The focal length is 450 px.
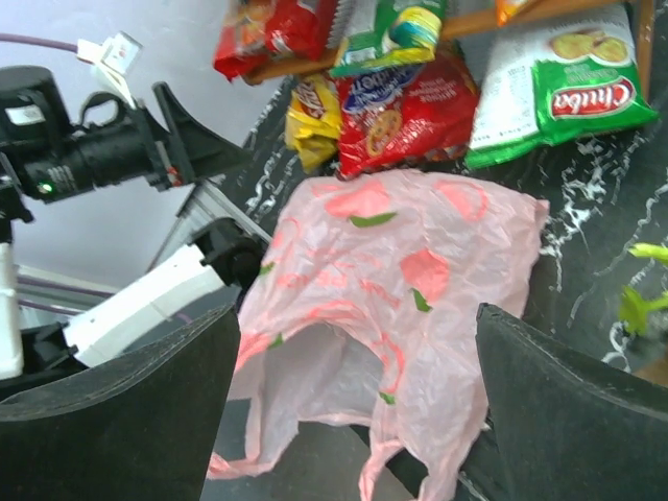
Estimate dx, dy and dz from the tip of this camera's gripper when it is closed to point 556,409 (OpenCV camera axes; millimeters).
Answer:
(36, 10, -64)

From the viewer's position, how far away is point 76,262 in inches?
33.61

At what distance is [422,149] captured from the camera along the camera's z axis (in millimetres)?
553

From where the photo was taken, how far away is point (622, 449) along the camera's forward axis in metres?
0.06

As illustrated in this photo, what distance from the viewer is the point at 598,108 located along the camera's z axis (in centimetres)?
40.1

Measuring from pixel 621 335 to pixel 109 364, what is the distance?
18.64 inches

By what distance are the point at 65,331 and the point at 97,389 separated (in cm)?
57.8

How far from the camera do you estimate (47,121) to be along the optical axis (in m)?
0.41

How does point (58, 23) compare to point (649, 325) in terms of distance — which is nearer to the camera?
point (649, 325)

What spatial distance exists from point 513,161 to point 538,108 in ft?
0.40

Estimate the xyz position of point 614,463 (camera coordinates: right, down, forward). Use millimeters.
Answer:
(42, 32, 65)

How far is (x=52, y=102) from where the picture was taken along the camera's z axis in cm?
41.5

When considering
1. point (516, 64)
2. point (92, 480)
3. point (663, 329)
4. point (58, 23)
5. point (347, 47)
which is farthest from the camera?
point (58, 23)

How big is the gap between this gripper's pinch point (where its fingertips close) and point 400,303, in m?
0.34

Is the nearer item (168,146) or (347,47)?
(168,146)

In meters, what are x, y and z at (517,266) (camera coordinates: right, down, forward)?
(0.172, 0.015, 0.413)

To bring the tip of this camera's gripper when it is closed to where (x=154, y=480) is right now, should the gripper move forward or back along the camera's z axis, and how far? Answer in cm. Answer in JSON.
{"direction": "back", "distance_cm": 5.8}

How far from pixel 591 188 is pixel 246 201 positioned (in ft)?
1.84

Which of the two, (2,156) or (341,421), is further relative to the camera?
(341,421)

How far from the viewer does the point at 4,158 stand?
1.366ft

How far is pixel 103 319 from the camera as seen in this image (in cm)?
58.1

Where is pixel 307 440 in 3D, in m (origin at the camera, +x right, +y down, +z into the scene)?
(-0.034, 0.254, 0.602)

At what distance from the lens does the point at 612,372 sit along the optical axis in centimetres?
8.7

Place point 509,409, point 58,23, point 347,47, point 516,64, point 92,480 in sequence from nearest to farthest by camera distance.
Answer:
point 92,480 < point 509,409 < point 516,64 < point 347,47 < point 58,23

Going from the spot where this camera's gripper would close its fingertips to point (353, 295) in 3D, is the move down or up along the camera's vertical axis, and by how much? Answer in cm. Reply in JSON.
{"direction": "down", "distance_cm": 2.8}
